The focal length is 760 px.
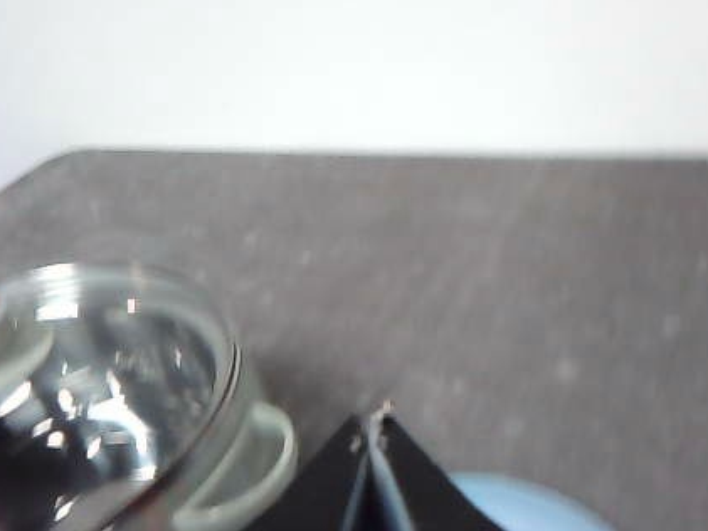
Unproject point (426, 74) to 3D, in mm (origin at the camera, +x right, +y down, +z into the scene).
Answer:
(77, -204, 814)

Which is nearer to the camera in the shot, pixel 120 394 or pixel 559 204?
pixel 120 394

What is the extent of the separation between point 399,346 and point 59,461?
0.248 metres

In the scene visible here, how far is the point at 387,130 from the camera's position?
874 mm

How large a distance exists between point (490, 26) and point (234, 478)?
561 mm

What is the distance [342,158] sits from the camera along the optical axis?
88.8 cm

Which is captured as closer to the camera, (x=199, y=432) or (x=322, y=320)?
(x=199, y=432)

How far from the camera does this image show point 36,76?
104.4 centimetres

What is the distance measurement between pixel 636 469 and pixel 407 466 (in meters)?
0.382

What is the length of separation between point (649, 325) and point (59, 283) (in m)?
0.402

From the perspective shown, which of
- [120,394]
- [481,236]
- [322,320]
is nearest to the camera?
[120,394]

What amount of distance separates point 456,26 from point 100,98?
50.6 cm

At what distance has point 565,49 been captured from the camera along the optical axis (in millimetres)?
740

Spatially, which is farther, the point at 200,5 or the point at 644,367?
the point at 200,5

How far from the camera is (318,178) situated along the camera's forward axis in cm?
85.5

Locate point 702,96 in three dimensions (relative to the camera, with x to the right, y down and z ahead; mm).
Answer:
(326, -158, 712)

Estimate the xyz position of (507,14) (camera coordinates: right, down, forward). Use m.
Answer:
(0.149, -0.245, 0.744)

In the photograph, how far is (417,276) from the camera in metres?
0.653

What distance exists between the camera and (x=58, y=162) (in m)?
1.052

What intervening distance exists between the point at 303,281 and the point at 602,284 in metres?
0.257

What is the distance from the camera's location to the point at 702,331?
1.725 feet

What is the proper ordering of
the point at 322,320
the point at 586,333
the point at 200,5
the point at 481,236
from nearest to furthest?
the point at 586,333 < the point at 322,320 < the point at 481,236 < the point at 200,5

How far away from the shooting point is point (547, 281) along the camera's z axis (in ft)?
2.001
